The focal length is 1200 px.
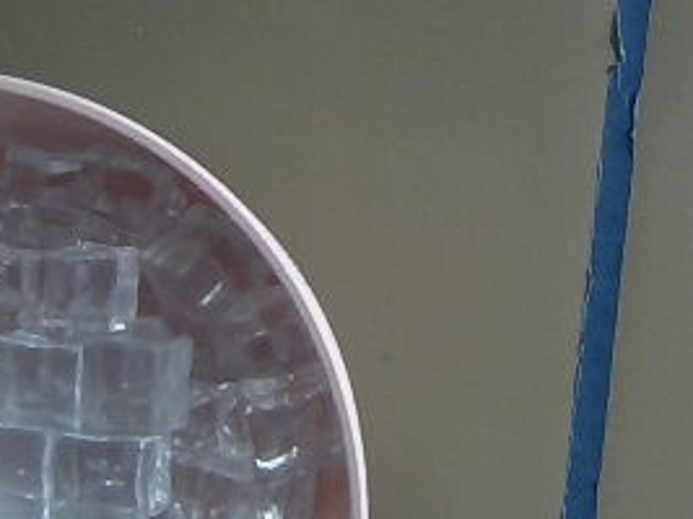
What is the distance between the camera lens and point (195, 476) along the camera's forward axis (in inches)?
12.81

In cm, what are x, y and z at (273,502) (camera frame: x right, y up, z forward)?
(-1.8, -6.2, 32.0)

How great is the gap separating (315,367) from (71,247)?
7.6 cm

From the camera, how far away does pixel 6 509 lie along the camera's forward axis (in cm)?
33.2

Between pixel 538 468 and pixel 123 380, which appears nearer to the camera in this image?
pixel 123 380

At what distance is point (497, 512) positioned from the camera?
368 mm

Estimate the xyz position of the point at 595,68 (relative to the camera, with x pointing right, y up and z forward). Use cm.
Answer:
(7.4, 5.7, 35.2)

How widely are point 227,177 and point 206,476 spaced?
95mm

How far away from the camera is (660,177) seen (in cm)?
35.1

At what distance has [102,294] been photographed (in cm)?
33.1

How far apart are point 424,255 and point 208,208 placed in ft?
0.24

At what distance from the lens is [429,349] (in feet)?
1.21

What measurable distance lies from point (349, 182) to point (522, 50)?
66mm

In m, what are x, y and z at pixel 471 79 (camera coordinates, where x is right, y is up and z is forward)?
(0.037, 0.054, 0.359)

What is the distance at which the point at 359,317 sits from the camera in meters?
0.37

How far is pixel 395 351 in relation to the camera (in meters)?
0.37

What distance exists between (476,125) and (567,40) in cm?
3.8

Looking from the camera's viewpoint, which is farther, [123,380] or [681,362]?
[681,362]

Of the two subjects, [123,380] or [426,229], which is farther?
[426,229]

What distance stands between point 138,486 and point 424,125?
13.0 centimetres

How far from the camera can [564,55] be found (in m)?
0.35
